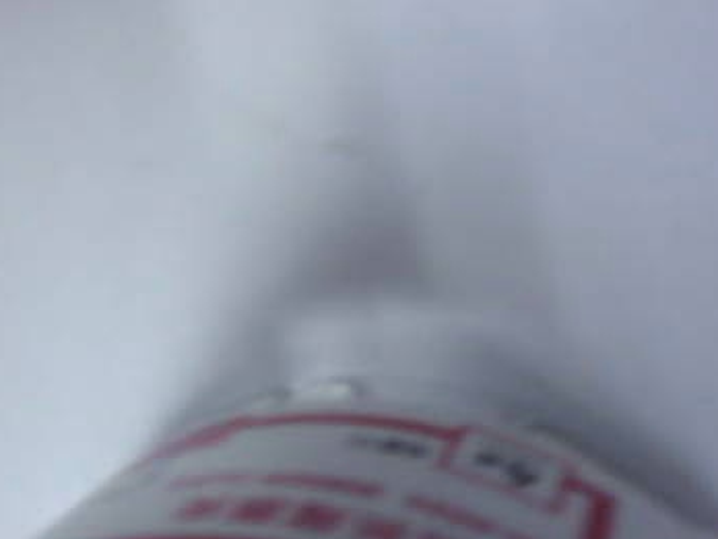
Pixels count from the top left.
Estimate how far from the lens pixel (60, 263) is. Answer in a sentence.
The camera's distance to pixel (60, 263) comes out to 11.0 centimeters.
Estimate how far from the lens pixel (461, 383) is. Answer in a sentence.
The camera's distance to pixel (461, 383) comes out to 9.7 centimeters.
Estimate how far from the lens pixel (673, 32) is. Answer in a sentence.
The camera's distance to pixel (673, 32) comes out to 8.3 centimeters.
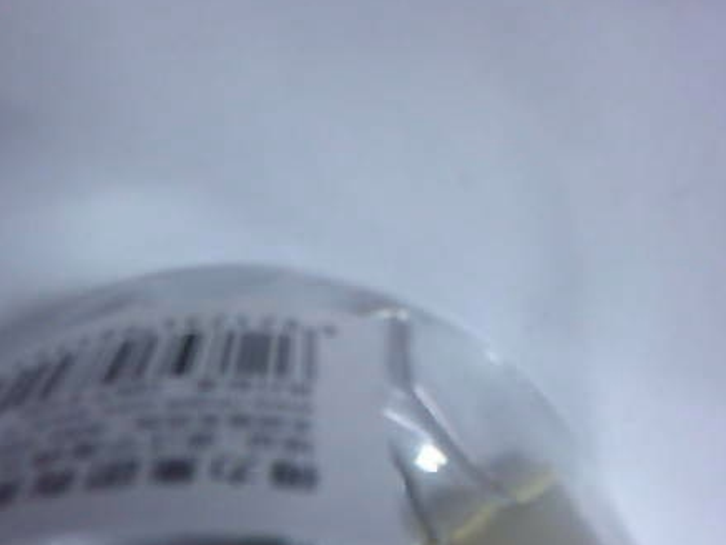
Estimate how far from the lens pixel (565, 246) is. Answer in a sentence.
The camera's distance to pixel (565, 246) comes out to 9.1 centimeters.
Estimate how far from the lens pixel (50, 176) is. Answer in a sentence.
The camera's distance to pixel (50, 176) comes out to 8.4 centimeters.
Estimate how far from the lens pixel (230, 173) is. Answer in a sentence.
The camera's distance to pixel (230, 173) comes out to 8.5 centimeters.
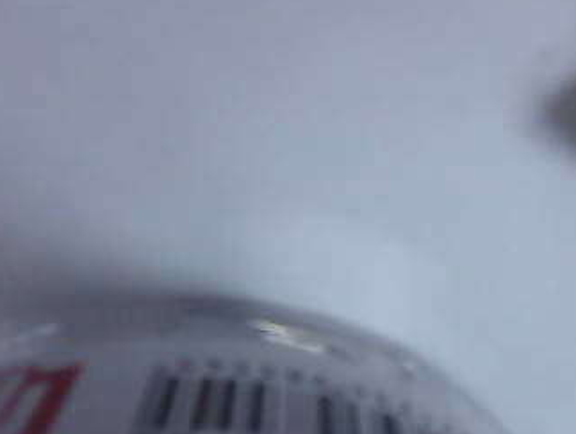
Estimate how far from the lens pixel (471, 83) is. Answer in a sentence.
The camera's distance to pixel (471, 83) comes out to 8.2 centimeters.
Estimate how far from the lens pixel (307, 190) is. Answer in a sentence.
The camera's distance to pixel (307, 190) comes out to 8.6 centimeters.
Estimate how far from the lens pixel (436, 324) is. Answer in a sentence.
The camera's distance to pixel (436, 324) comes out to 9.1 centimeters.
